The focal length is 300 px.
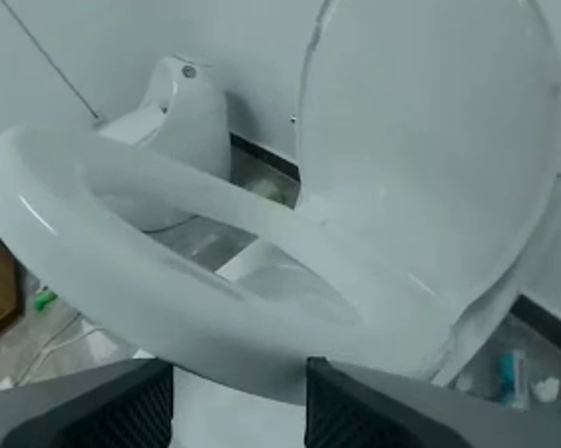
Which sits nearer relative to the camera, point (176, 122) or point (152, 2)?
point (176, 122)

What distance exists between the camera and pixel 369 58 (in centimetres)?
33.2

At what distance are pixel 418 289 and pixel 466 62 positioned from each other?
0.251m

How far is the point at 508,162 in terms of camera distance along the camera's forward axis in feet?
0.772

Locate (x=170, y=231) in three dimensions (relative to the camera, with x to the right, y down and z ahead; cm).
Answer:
(-47.2, 3.6, 122.9)

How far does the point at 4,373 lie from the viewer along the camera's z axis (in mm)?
818

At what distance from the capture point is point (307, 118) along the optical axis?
44.7 cm

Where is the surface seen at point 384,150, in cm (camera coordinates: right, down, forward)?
(13.4, -9.2, 37.3)

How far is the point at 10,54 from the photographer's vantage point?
102.2 cm

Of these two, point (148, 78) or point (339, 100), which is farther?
point (148, 78)

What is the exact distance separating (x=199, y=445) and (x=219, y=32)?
1319mm

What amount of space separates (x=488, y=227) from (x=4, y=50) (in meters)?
1.921

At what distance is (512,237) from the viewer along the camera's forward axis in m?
0.258

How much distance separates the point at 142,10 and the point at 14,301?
162.8 centimetres

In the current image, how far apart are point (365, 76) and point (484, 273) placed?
263 millimetres

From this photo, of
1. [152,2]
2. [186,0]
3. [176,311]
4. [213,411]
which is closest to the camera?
[176,311]

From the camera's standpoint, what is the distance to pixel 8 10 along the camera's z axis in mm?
912

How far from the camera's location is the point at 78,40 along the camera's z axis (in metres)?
1.203

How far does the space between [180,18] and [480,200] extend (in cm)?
153.5

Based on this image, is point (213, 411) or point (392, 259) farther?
point (213, 411)

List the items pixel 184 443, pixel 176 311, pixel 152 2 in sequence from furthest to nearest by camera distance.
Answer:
pixel 152 2
pixel 184 443
pixel 176 311

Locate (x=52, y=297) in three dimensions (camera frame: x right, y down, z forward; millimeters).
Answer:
(-977, 331, 1064)

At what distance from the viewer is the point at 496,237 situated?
271 mm
